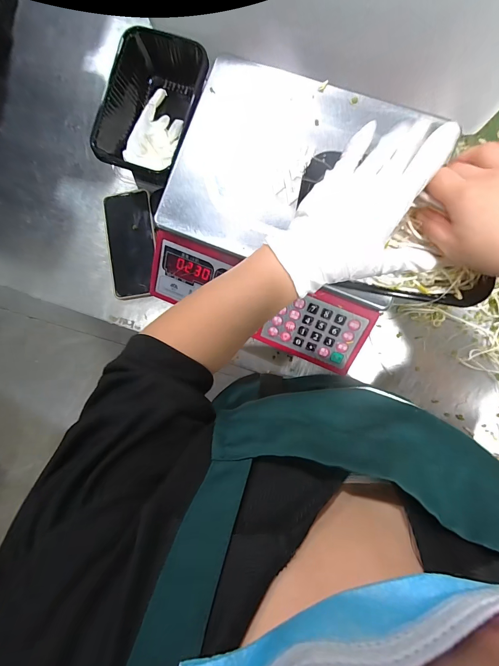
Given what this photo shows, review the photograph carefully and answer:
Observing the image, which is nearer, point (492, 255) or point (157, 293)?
point (492, 255)

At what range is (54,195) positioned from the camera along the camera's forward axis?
1.627 ft

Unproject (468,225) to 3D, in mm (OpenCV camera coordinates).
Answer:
(158, -78, 226)

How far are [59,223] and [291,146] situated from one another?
1.235ft

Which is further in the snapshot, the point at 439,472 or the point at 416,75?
the point at 416,75

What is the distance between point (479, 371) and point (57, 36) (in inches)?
32.36

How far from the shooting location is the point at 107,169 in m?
0.49

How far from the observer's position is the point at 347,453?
0.20 meters

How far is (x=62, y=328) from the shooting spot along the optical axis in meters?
1.34

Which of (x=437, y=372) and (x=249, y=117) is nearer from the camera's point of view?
(x=249, y=117)

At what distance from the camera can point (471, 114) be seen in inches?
15.87

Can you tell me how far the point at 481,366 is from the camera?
43.1cm

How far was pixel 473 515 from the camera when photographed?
0.19 metres

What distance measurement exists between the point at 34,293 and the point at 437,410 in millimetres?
622

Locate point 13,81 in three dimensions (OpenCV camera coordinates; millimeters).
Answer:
(-388, -413, 512)

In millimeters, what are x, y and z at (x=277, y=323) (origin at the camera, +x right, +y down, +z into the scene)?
(38, -13, 412)

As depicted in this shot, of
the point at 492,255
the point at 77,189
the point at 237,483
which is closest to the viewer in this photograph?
the point at 237,483

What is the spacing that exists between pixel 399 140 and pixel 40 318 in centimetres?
140.4

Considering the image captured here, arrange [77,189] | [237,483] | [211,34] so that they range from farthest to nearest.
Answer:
[77,189] > [211,34] > [237,483]

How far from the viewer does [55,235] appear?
49.3cm

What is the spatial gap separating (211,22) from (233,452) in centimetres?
51.6

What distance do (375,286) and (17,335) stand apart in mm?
1363

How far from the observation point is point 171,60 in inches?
17.35
